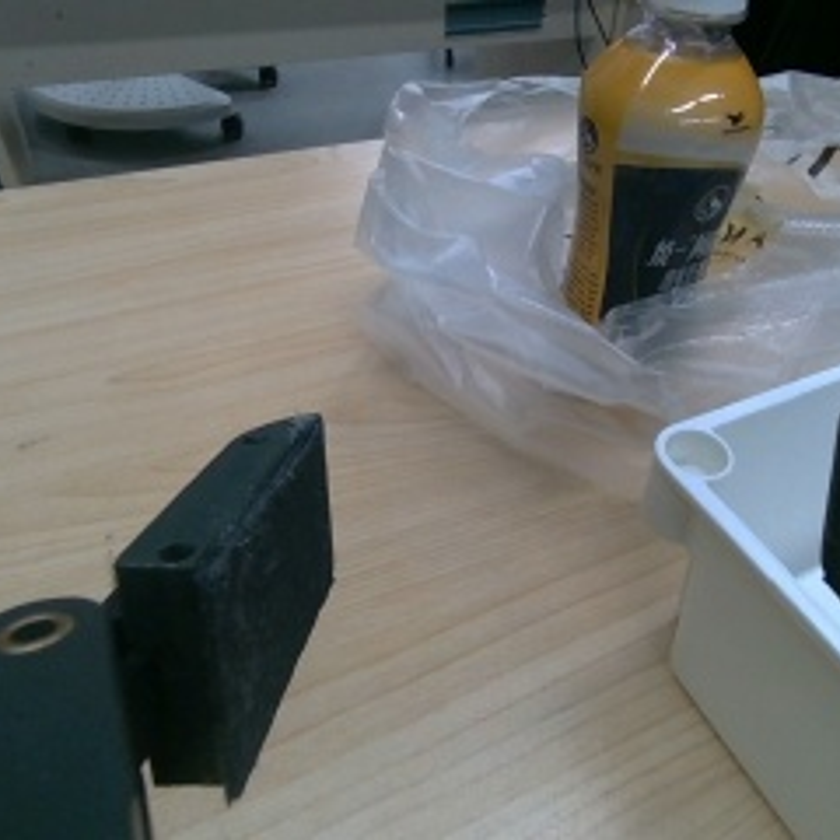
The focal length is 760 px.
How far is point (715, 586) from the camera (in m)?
0.184
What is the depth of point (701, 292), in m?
0.219
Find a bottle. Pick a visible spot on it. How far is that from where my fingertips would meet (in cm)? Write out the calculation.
Where the fingertips would meet: pixel (566, 470), depth ≈ 11.4 cm
Bottle: pixel (659, 166), depth ≈ 22.5 cm
Ahead = object depth - fingertip depth = 22.5 - 11.4 = 11.1 cm
Right of the fingertips ≈ 3.7 cm
Down from the fingertips ≈ -8.3 cm
Straight-line distance = √(ahead² + right² + down²) = √(11.1² + 3.7² + (-8.3)²) = 14.3 cm
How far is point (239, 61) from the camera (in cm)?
130.9
